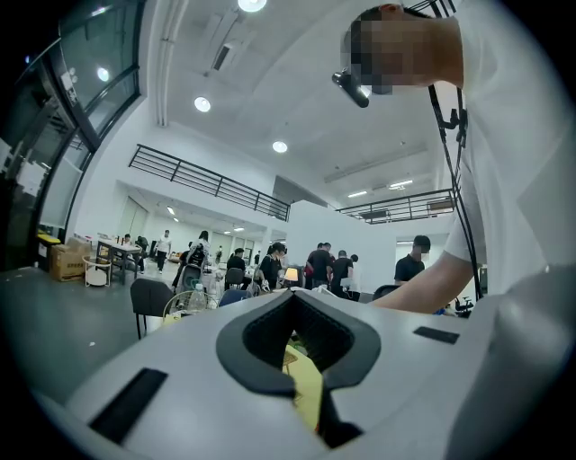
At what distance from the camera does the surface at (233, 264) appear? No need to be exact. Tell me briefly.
11 feet from the camera.
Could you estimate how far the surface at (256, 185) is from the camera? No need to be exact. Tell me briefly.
Maybe 16 feet.
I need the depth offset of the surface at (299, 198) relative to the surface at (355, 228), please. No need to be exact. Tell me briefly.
13 feet farther.
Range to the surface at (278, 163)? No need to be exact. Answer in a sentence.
That's 19 feet.
